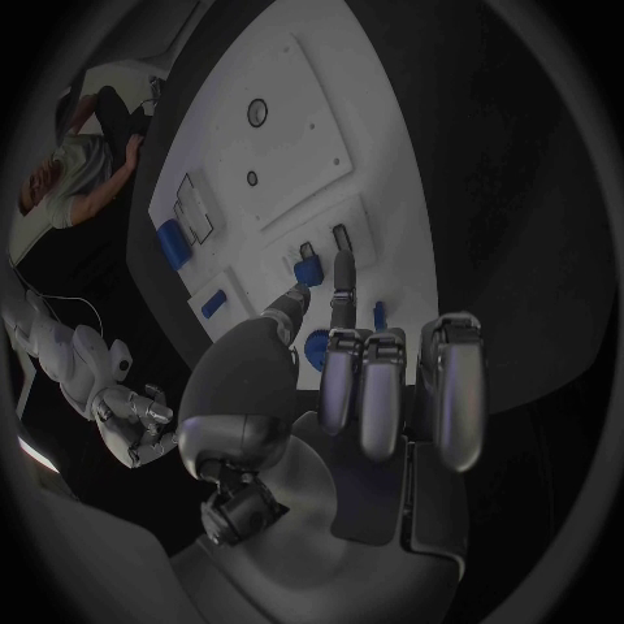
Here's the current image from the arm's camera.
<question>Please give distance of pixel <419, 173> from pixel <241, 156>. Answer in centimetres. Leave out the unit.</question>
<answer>16.2</answer>
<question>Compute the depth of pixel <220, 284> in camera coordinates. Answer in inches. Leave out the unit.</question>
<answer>8.9</answer>
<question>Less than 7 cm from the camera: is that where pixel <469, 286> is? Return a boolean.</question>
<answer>False</answer>
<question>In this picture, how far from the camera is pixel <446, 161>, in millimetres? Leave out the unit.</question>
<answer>96</answer>
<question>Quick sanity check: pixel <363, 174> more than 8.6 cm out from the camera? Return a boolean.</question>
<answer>True</answer>
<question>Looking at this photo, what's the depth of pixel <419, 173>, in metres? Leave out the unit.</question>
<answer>0.107</answer>
